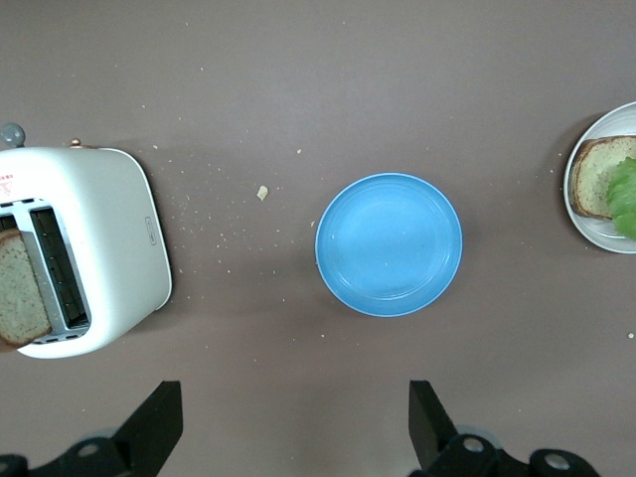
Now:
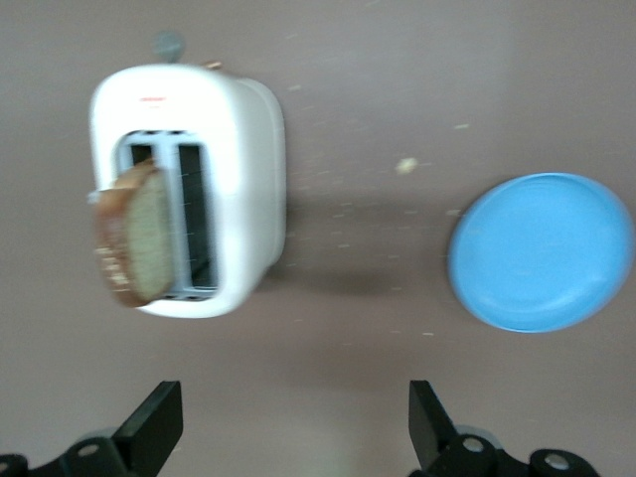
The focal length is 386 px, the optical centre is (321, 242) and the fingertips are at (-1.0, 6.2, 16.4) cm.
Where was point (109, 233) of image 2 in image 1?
out of view
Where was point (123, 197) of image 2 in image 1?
out of view
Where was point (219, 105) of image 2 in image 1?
[55, 174]
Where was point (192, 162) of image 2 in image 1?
[52, 222]
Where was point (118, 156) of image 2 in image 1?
out of view
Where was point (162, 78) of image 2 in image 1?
[8, 160]
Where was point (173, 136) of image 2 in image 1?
[26, 204]
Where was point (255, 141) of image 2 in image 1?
[103, 197]
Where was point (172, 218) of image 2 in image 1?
[41, 271]
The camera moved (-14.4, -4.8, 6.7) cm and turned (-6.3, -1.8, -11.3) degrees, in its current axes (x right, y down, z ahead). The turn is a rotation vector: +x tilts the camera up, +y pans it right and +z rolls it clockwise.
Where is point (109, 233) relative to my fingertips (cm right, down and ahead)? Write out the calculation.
Match in image 1: out of view, so can't triangulate
Estimated depth: about 26.3 cm
Right of the camera = (x - centre x) * depth / focal length = (109 - 321) * 26.3 / 386 = -14.4 cm
Down from the camera = (y - centre y) * depth / focal length = (233 - 242) * 26.3 / 386 = -0.6 cm
From the fingertips = (right, down, depth) - fingertips = (-14.4, -0.6, 26.3) - (-1.0, 6.2, 16.4) = (-13.4, -6.8, 9.9) cm
Would the fingertips close on that exact spot? no
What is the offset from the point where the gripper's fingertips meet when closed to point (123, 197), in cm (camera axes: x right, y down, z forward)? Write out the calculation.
Match in image 1: out of view, so can't triangulate
Estimated depth: about 27.2 cm
Right of the camera = (x - centre x) * depth / focal length = (123 - 321) * 27.2 / 386 = -14.0 cm
Down from the camera = (y - centre y) * depth / focal length = (197 - 242) * 27.2 / 386 = -3.2 cm
From the fingertips = (right, down, depth) - fingertips = (-14.0, -3.2, 27.2) - (-1.0, 6.2, 16.4) = (-13.0, -9.4, 10.8) cm
Would the fingertips close on that exact spot? no
